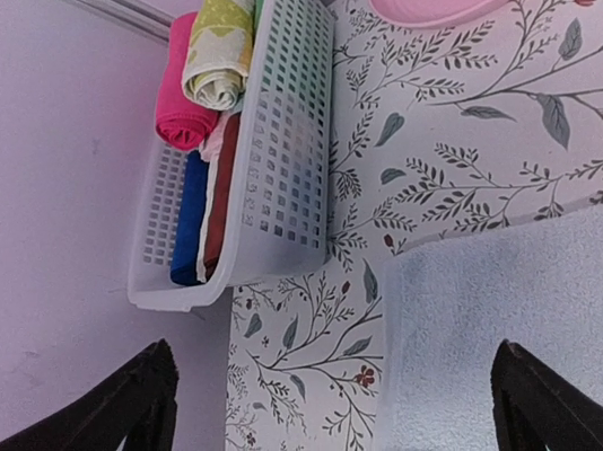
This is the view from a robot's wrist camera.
Should a planner that only sees the right half of the picture be able to grasp the blue towel at pixel (192, 211)?
A: no
B: yes
=> A
Would someone who claims the blue towel at pixel (192, 211) lies right of the image centre be mistaken?
A: no
B: yes
=> B
